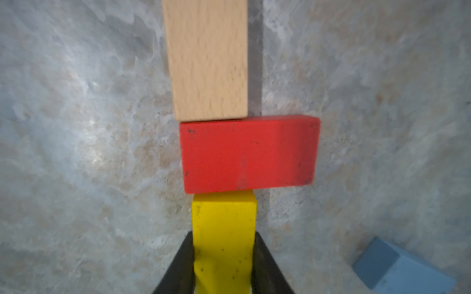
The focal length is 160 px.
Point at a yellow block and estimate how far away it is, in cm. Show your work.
Pixel: (224, 211)
Edge pixels: (193, 241), (254, 241)
Span in pixels = 254 - 193 = 61 px
Actual span ~ 2.9 cm
Depth = focal length * actual span / span in pixels = 160 * 2.9 / 61 = 7.6 cm
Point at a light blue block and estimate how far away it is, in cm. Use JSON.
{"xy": [393, 272], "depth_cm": 10.4}
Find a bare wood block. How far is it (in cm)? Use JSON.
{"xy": [205, 25], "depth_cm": 5.9}
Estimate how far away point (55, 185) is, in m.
0.081
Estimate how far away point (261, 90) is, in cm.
8.0
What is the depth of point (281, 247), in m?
0.109
